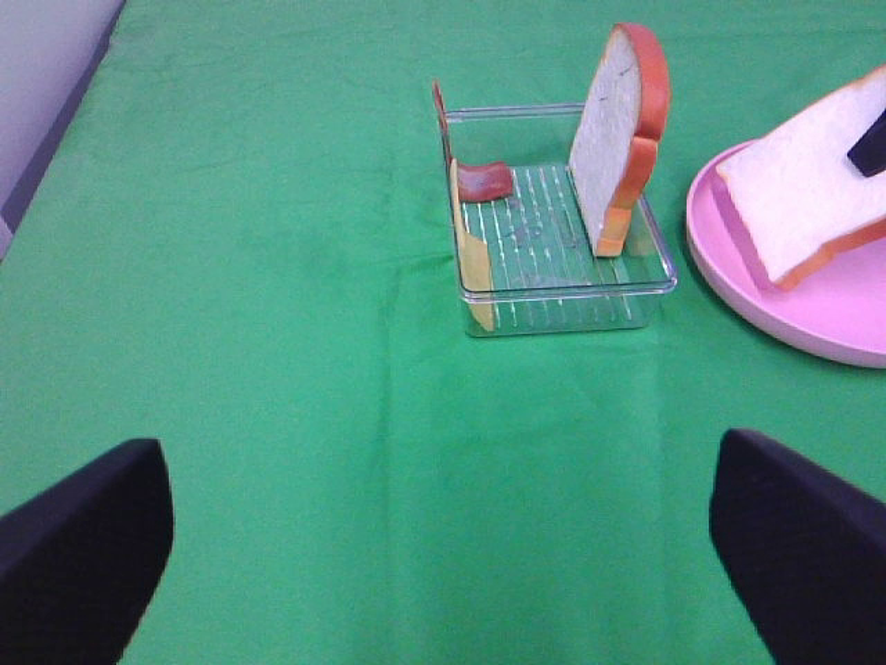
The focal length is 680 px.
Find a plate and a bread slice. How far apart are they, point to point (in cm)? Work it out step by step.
Plate: pixel (832, 317), depth ~ 44.6 cm
Bread slice: pixel (613, 153), depth ~ 44.4 cm
Difference in the image plane ~ 17.7 cm
Depth difference = 44.6 - 44.4 = 0.2 cm
Total distance = sqrt(difference in the image plane**2 + depth difference**2) = sqrt(17.7**2 + 0.2**2) = 17.7 cm
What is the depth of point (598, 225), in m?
0.475
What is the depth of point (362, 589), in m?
0.344
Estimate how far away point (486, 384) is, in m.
0.422
